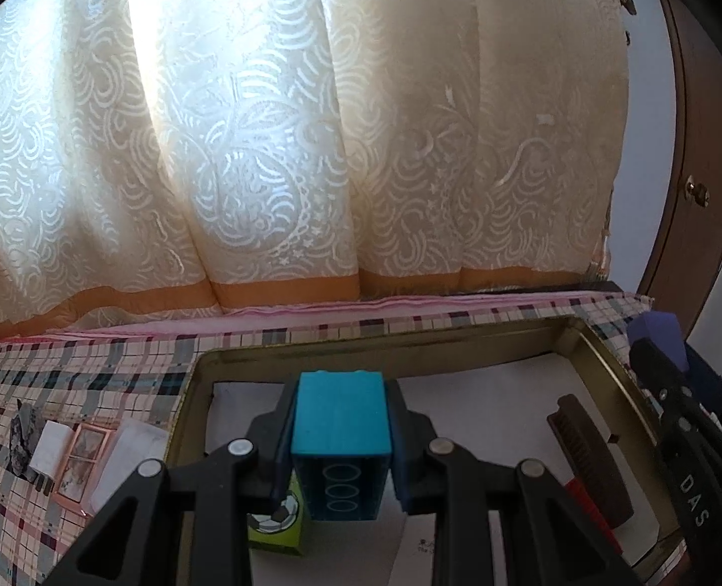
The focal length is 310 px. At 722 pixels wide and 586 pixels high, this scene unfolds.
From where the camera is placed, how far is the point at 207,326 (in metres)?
0.26

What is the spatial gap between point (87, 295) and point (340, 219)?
0.32 meters

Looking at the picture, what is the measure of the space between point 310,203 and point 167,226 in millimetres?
129

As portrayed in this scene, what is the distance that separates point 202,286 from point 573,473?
35.1cm

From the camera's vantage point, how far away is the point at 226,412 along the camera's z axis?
178 mm

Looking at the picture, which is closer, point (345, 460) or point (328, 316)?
point (345, 460)

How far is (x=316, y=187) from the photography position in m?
0.23

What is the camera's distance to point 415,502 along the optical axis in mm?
63

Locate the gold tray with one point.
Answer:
(605,365)

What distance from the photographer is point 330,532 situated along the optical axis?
0.12 meters

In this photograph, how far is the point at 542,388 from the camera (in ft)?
0.66

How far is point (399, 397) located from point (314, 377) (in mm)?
32

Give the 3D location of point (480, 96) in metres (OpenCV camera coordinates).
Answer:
(0.098, -0.160, 0.198)

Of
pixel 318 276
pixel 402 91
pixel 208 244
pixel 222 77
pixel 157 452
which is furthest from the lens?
pixel 318 276

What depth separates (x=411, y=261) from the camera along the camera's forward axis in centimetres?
29.1

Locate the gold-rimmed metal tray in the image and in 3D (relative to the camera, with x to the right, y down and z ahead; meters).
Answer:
(379,346), at (0.012, 0.035, 0.199)

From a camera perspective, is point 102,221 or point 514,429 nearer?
point 514,429

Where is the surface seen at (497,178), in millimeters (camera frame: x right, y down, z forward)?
(124, -105, 246)

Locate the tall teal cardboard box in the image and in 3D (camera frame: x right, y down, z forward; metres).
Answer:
[339, 437], at (-0.006, 0.044, 0.086)

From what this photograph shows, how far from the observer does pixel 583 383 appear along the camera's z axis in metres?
0.20
